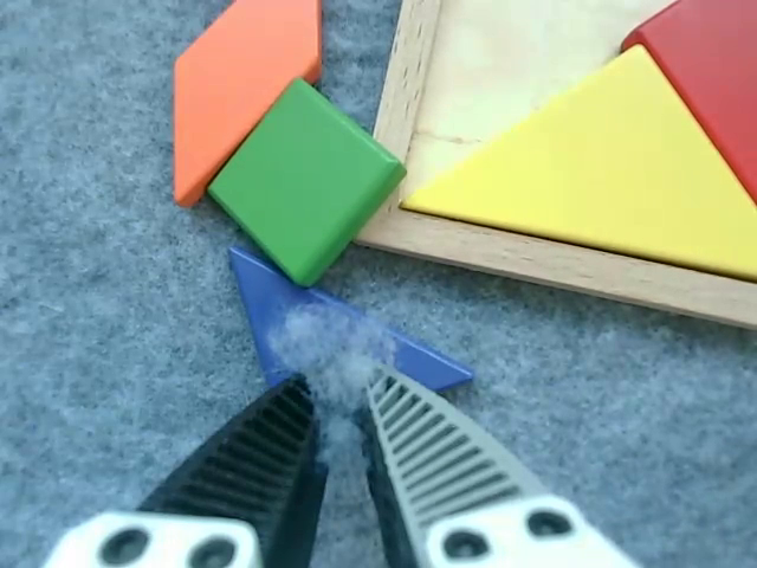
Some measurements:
Q1. What gripper opening do I need for the green square?
A1. 3.5 centimetres

Q2. Give me the depth of the green square.
A2. 11.9 centimetres

